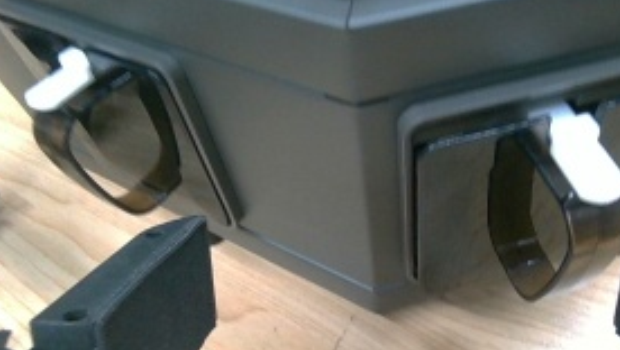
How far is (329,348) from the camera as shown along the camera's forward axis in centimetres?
18.3

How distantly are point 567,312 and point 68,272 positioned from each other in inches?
8.31

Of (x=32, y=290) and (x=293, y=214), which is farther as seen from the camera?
(x=32, y=290)

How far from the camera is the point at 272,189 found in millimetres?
153

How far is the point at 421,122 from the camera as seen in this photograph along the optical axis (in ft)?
0.337

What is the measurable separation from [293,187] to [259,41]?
0.050 m

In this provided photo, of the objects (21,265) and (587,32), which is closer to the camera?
(587,32)

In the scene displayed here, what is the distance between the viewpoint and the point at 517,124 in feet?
0.346

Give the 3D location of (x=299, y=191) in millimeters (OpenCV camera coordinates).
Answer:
(-2, 5, 144)

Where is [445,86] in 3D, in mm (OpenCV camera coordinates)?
(29, -19, 102)

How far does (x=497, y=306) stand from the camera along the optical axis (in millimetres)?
182

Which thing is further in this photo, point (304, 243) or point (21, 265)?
point (21, 265)

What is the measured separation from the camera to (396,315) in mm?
187

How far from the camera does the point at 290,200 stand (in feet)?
0.495

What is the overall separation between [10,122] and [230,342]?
0.709ft

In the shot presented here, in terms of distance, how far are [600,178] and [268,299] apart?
0.148m

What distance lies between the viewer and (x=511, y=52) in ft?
0.323

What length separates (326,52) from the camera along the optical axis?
97 millimetres

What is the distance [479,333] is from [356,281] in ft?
0.181

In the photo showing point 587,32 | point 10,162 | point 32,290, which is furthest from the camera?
point 10,162

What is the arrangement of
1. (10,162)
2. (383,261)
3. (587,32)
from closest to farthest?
(587,32), (383,261), (10,162)

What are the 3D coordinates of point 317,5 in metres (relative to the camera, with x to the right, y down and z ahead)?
(0.002, -0.032, 0.095)
